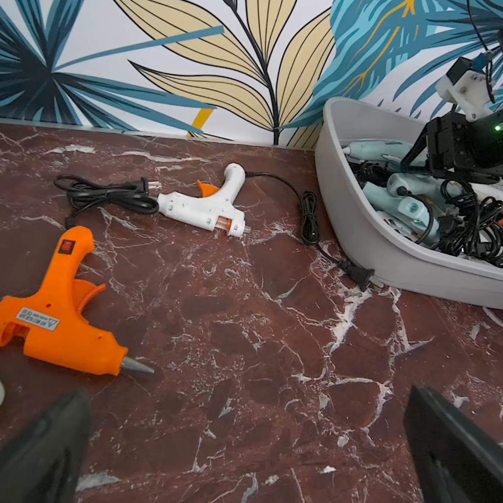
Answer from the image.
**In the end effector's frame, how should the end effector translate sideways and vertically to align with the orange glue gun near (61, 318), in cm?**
Left 14.4 cm; down 9.7 cm.

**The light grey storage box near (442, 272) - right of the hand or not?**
Yes.

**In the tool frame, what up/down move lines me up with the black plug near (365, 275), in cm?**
Down 16.0 cm.

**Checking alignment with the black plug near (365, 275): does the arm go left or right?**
Right.

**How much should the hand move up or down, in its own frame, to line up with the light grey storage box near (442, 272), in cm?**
Down 14.2 cm.

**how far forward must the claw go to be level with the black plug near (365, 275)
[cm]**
26.9 cm.

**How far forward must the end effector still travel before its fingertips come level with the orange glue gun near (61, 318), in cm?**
13.4 cm.

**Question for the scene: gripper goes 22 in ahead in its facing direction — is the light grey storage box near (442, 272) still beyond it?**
No.

